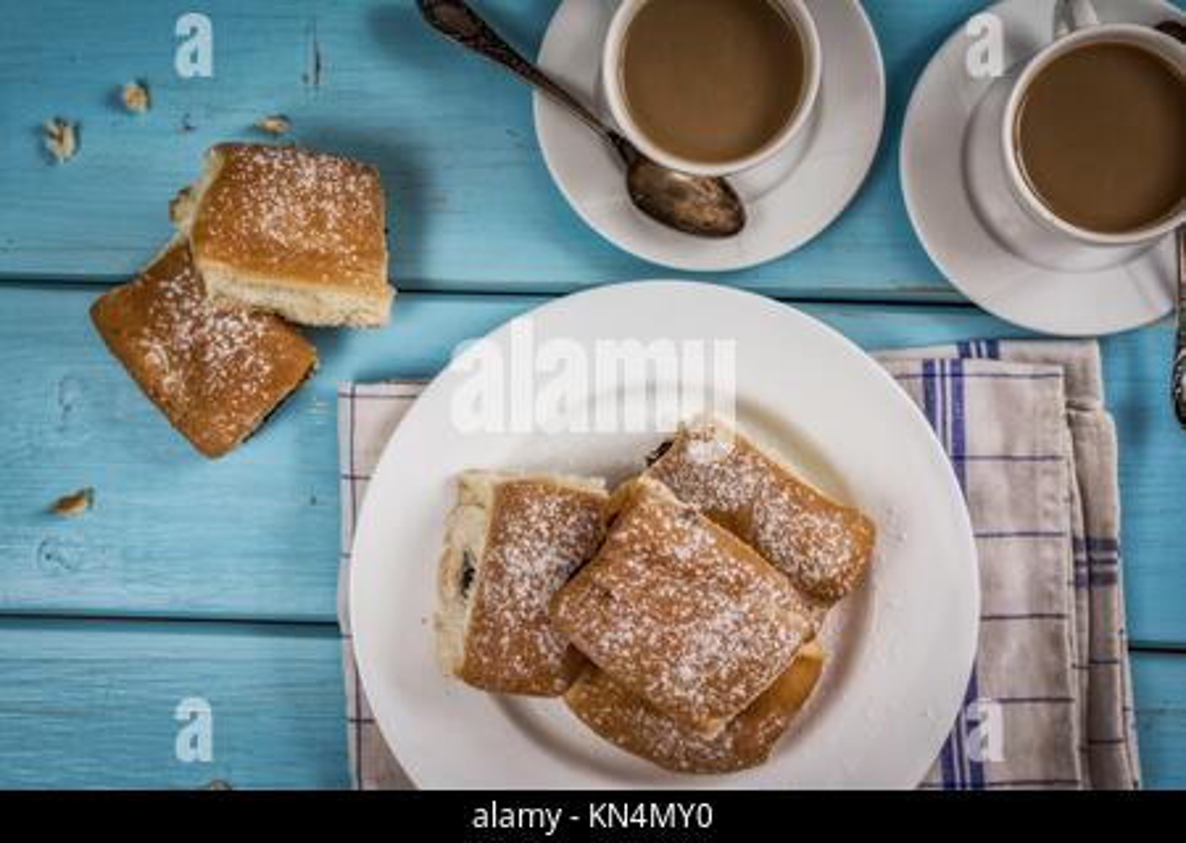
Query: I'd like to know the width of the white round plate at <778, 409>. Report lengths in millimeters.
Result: 253 millimeters
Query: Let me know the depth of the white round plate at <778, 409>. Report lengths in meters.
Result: 0.770 meters
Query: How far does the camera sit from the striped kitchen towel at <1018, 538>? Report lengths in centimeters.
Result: 78.4 centimeters
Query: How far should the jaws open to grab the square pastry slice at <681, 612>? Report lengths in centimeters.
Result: 7.2 centimeters
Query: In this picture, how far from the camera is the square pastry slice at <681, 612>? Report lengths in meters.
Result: 0.729 meters
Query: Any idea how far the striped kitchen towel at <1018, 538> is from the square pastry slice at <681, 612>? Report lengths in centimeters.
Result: 15.5 centimeters
